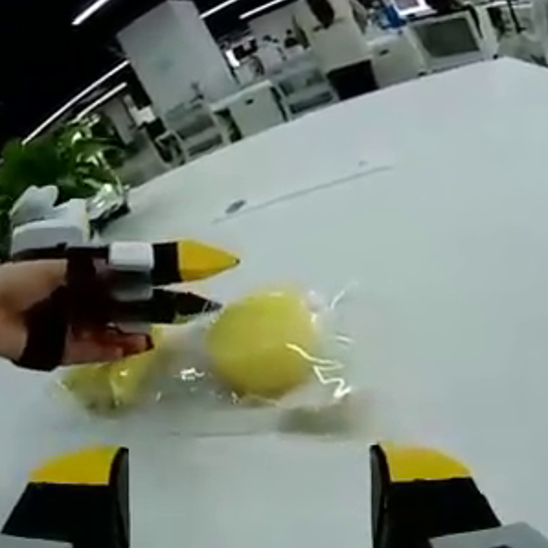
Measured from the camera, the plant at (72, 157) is 77.1 centimetres away.
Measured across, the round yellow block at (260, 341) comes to 7.4 centimetres.
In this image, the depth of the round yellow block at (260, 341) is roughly 25.7 centimetres.
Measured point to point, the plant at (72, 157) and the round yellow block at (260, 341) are 72.2 centimetres apart.
